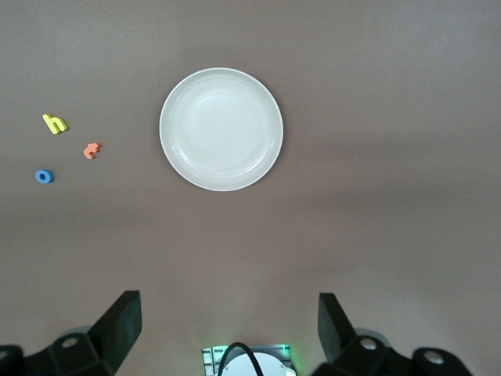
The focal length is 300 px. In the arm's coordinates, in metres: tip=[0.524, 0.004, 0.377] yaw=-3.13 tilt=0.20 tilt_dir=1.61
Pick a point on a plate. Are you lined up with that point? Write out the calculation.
Plate: pixel (221, 125)
Spot straight below the gripper: (242, 156)
Offset right in the image ~ -0.032 m
Offset up in the image ~ 0.052 m
Image right, in the arm's axes = (cos(yaw), sin(yaw)) = (cos(-3.13), sin(-3.13)) = (-1.000, -0.012)
Image up, in the arm's axes = (-sin(yaw), cos(yaw)) = (0.012, -1.000)
Move = offset right * image right + offset up * image up = -0.032 * (-1.000, -0.012) + 0.052 * (0.012, -1.000) = (0.033, -0.052) m
New position = tip + move = (0.524, 0.004) + (0.033, -0.052) = (0.557, -0.048) m
Distance to move = sqrt(0.033**2 + (-0.052)**2) = 0.062 m
Lined up (within 0.02 m)? 0.062 >= 0.02, so no
